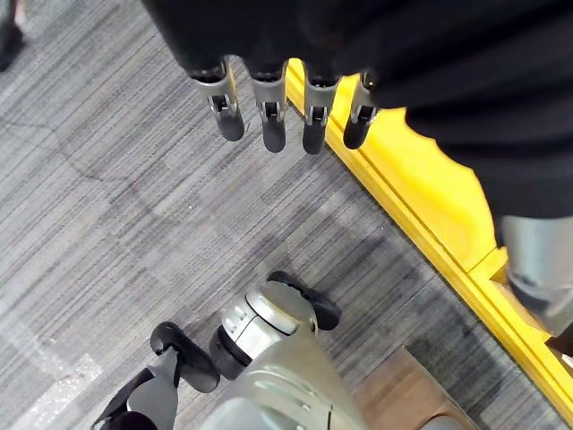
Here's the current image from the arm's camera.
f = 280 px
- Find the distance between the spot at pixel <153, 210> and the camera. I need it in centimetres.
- 61.2 cm
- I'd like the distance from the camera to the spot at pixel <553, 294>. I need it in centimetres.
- 12.5 cm
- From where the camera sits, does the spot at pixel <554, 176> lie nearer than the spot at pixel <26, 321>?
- yes
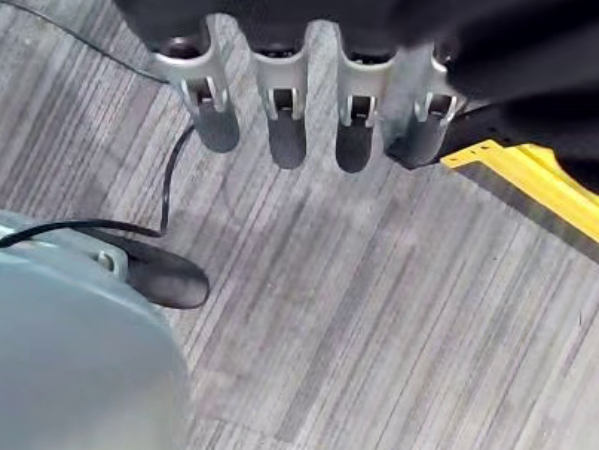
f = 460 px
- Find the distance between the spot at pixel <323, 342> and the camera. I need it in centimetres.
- 65.3 cm
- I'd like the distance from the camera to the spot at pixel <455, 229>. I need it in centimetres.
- 69.7 cm
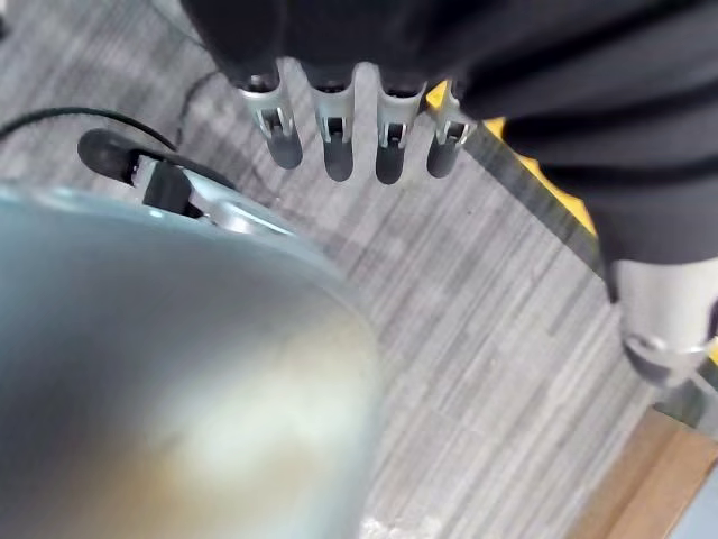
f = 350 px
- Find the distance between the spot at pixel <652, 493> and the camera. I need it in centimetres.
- 87.5 cm
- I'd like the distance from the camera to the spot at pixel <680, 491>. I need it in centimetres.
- 83.5 cm
